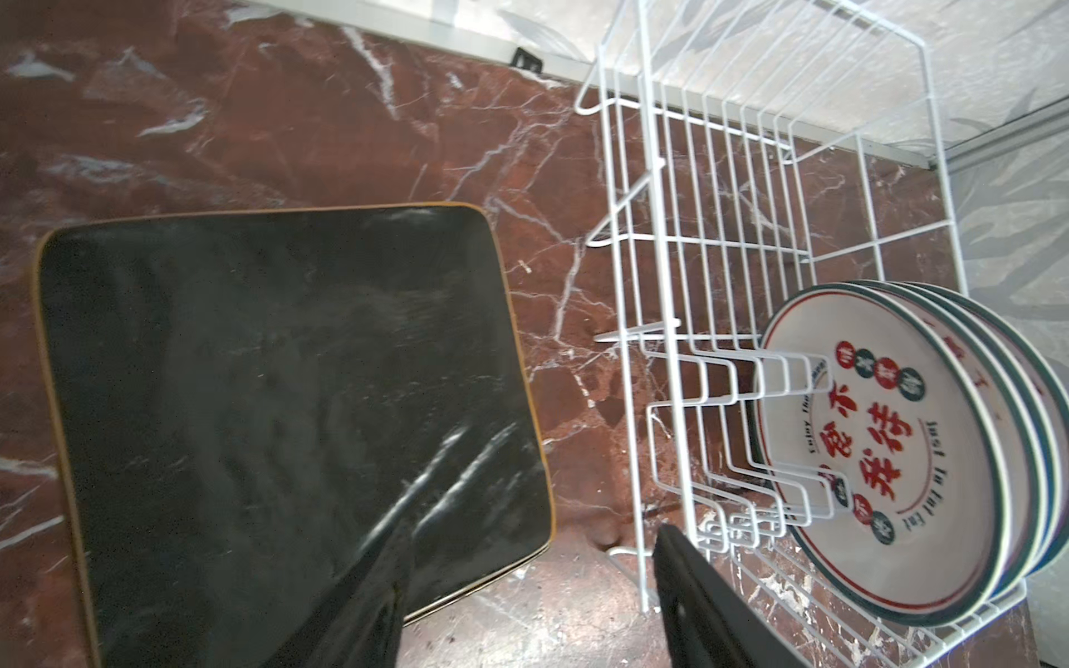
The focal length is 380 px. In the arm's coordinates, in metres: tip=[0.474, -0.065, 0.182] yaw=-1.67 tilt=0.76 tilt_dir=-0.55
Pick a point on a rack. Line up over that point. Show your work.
Rack: at (736, 210)
Going straight down, the gripper lands at: (442, 476)
Error right in the image ≈ 0.300 m
Error up in the image ≈ 0.227 m
Image right, in the arm's axes = (cos(yaw), sin(yaw)) = (cos(-1.67), sin(-1.67)) = (-0.099, -0.995)
Image up, in the arm's axes = (-sin(yaw), cos(yaw)) = (0.995, -0.099)
Move = error right × image right + error up × image up = 0.300 × (-0.099, -0.995) + 0.227 × (0.995, -0.099) = (0.196, -0.321) m
New position = tip + move = (0.474, -0.065) + (0.196, -0.321) = (0.670, -0.386) m
Distance to move = √(0.196² + (-0.321)²) = 0.376 m
Lined up before moving (within 0.02 m)? 0.376 ≥ 0.02, so no
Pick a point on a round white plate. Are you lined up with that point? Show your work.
Round white plate: at (911, 555)
Going straight down, the gripper lands at: (442, 476)
Error right in the image ≈ 0.262 m
Error up in the image ≈ -0.047 m
Image right, in the arm's axes = (cos(yaw), sin(yaw)) = (cos(-1.67), sin(-1.67)) = (-0.099, -0.995)
Image up, in the arm's axes = (-sin(yaw), cos(yaw)) = (0.995, -0.099)
Move = error right × image right + error up × image up = 0.262 × (-0.099, -0.995) + (-0.047) × (0.995, -0.099) = (-0.073, -0.256) m
New position = tip + move = (0.474, -0.065) + (-0.073, -0.256) = (0.401, -0.321) m
Distance to move = √((-0.073)² + (-0.256)²) = 0.266 m
Lined up (within 0.02 m)? 0.266 ≥ 0.02, so no
